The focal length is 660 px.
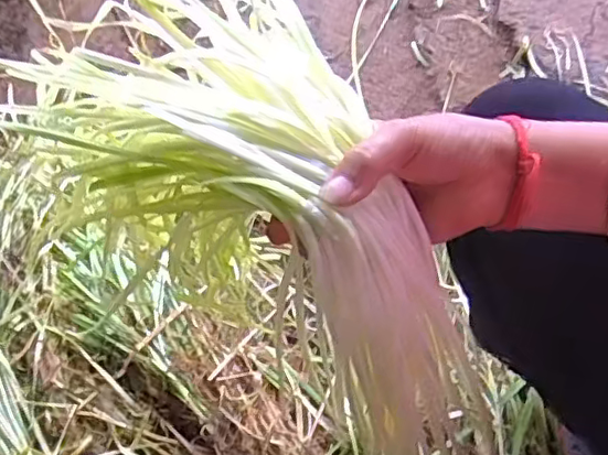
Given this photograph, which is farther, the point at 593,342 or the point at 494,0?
the point at 494,0

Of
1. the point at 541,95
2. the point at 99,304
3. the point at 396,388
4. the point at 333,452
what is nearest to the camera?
the point at 396,388

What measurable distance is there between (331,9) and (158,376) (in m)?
0.60

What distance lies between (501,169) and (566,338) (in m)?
0.22

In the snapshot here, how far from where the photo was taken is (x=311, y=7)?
3.277 feet

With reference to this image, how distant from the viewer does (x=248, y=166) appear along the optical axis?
332 millimetres

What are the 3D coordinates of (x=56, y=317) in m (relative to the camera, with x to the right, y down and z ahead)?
(-0.277, 0.102, 0.729)

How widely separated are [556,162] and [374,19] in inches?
27.08

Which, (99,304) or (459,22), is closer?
(99,304)

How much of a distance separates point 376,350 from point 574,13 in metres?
0.71

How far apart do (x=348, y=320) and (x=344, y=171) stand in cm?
9.0

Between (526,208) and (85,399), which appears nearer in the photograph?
(526,208)

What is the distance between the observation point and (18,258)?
76.8 cm

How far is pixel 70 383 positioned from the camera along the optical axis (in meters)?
0.70

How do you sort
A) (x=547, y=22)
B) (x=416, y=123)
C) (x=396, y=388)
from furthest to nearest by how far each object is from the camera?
(x=547, y=22) → (x=396, y=388) → (x=416, y=123)

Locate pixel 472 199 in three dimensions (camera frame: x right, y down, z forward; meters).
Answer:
(0.092, -0.014, 0.363)

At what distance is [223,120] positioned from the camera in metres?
0.34

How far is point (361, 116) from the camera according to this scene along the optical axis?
1.200ft

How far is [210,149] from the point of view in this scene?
33.8 cm

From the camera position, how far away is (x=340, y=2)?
1.00 m

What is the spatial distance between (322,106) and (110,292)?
0.47 m

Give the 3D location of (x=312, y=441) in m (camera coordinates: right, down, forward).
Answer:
(0.009, 0.221, 0.663)

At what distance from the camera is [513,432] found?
64.9 centimetres
